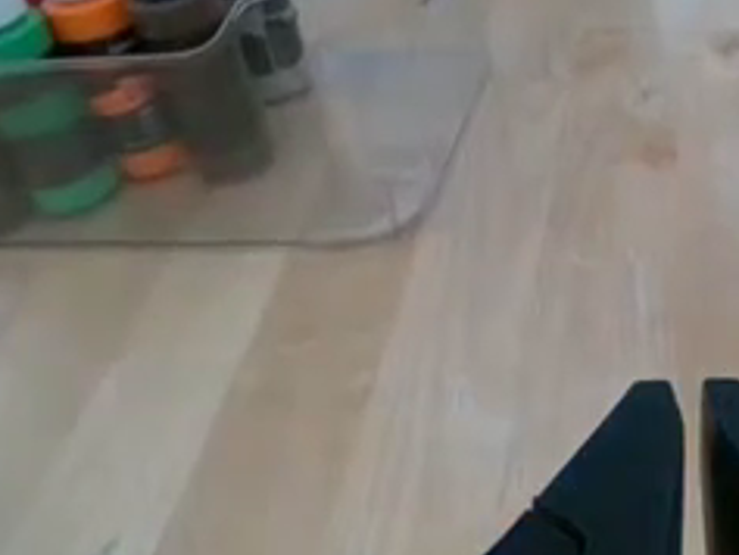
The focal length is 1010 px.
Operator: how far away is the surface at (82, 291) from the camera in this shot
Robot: Estimated at 15.6 inches.
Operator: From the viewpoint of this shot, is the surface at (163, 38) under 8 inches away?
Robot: No
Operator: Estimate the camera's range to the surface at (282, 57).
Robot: Approximately 13.0 inches.
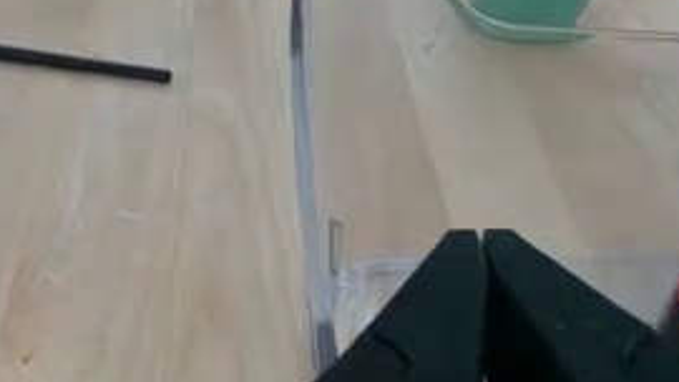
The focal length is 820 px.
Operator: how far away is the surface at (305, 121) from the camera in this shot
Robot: Estimated at 12.9 inches.
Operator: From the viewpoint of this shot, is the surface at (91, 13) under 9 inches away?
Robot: No
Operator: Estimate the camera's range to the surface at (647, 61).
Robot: Approximately 15.4 inches.
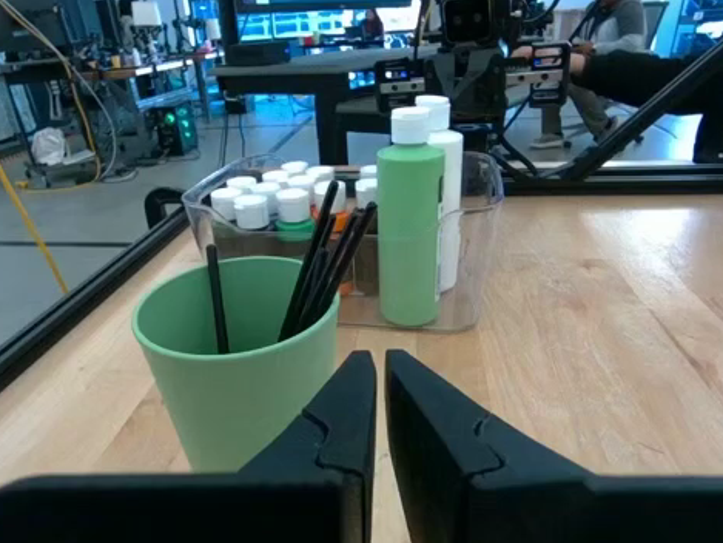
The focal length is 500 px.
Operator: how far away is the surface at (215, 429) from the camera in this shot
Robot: Estimated at 7.6 inches.
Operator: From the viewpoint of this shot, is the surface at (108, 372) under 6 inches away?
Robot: No
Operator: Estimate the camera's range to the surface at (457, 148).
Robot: Approximately 14.6 inches.
